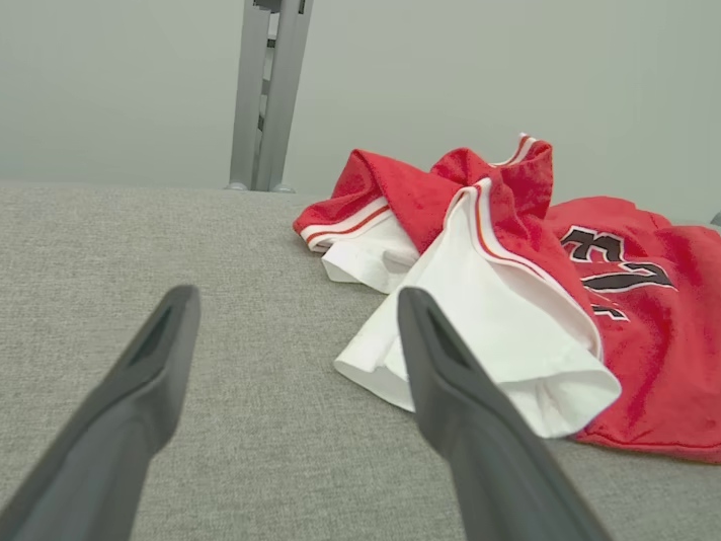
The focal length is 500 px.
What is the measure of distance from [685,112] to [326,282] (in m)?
0.88

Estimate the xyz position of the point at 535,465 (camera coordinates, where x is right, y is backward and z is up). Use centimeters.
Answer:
(2.3, -7.0, -2.6)

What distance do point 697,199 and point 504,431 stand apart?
117.9cm

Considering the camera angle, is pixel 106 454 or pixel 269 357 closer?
pixel 106 454

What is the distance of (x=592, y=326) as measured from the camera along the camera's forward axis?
0.813ft

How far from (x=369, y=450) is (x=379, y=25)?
22.82 inches

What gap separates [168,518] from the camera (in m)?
0.16

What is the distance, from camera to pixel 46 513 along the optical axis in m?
0.05

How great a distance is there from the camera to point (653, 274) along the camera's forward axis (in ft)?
1.14

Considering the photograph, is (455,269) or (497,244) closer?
(455,269)

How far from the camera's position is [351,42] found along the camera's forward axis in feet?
2.10

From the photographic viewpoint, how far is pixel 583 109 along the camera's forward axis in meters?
0.83

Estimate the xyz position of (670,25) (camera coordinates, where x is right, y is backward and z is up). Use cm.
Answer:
(45.8, -79.6, 36.4)

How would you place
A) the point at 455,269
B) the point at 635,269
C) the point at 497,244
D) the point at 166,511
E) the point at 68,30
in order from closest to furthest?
the point at 166,511 → the point at 455,269 → the point at 497,244 → the point at 635,269 → the point at 68,30

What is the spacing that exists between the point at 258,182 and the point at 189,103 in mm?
150

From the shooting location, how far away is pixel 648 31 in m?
0.79

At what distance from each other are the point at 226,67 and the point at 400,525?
0.57 m

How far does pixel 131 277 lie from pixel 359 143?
520mm

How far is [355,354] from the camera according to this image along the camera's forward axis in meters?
0.23

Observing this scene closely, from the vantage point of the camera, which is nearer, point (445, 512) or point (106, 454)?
point (106, 454)

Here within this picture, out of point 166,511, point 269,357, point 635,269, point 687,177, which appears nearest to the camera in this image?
point 166,511

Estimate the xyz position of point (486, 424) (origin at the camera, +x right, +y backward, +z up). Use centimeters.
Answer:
(1.8, -7.5, -2.3)

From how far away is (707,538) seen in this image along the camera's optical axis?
0.22m
